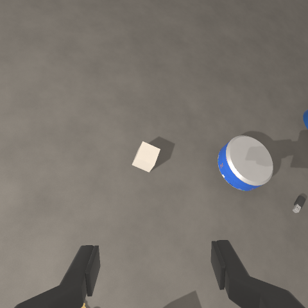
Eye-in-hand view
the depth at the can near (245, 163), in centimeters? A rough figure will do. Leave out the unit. 40
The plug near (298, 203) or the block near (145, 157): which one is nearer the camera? block
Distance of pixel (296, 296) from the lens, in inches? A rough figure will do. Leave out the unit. 15
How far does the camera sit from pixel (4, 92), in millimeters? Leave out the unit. 377
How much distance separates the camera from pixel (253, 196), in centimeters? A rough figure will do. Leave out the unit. 42
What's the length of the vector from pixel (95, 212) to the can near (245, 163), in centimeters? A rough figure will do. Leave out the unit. 23
